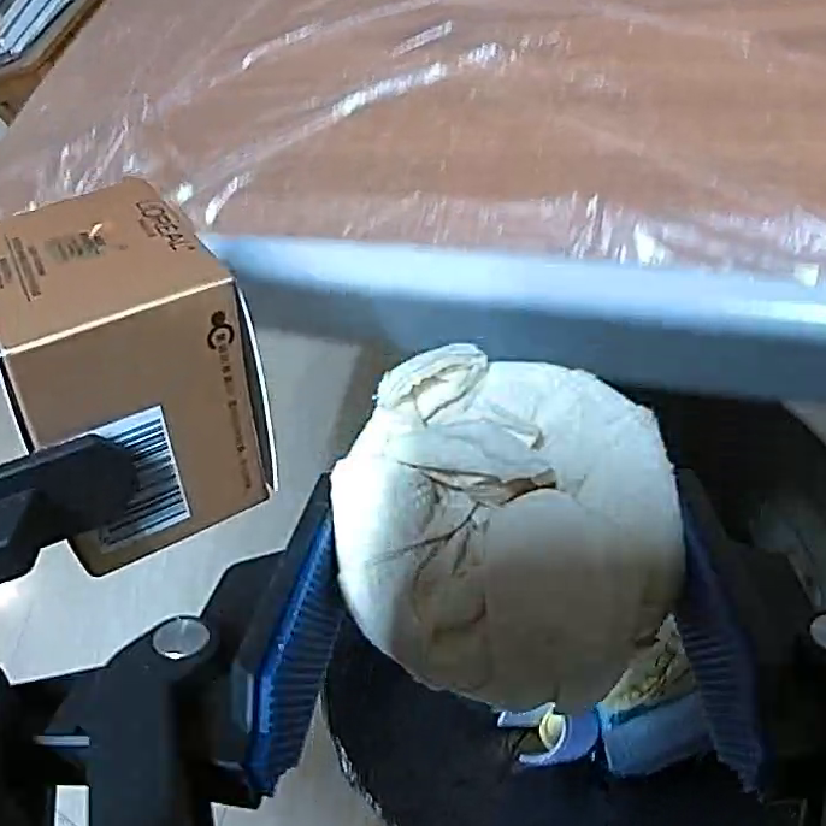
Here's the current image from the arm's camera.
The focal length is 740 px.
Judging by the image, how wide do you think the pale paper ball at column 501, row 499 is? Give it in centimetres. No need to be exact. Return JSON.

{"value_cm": 5}

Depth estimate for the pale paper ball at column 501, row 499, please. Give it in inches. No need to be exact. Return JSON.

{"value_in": 4}

